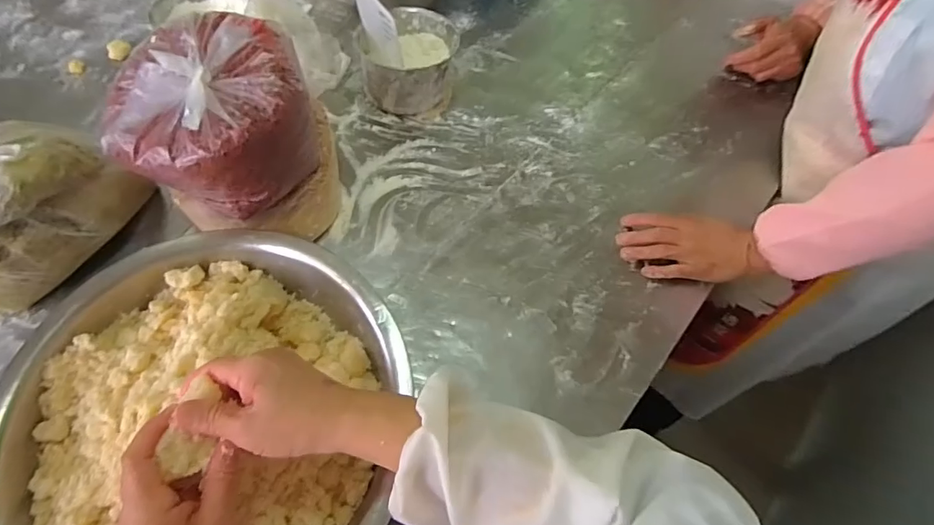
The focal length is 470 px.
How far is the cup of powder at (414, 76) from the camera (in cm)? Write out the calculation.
Opposite edges: (407, 7), (407, 117)
Physical size ~ 17.2 cm
Size in the image = 117 - 7 = 110 px
Distance = focal length * physical size / size in the image = 470 * 17.2 / 110 = 73.5 cm
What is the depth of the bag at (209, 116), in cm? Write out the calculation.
Opposite edges: (104, 116), (315, 116)
Physical size ~ 24.0 cm
Size in the image = 315 - 104 = 211 px
Distance = focal length * physical size / size in the image = 470 * 24.0 / 211 = 53.5 cm
